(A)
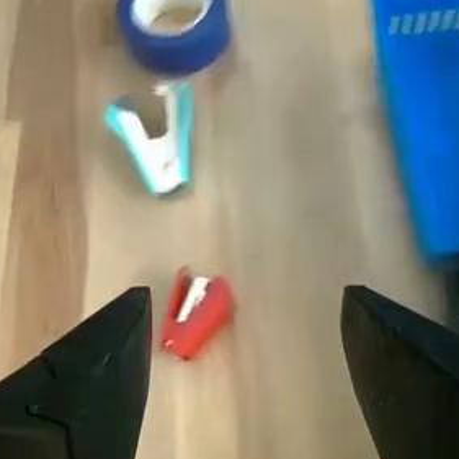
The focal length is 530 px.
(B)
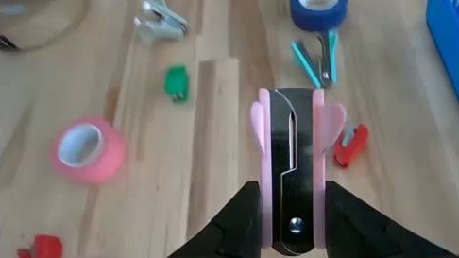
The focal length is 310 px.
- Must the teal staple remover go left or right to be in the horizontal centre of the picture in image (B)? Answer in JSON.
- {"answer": "left"}
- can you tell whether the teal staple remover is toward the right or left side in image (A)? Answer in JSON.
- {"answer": "left"}
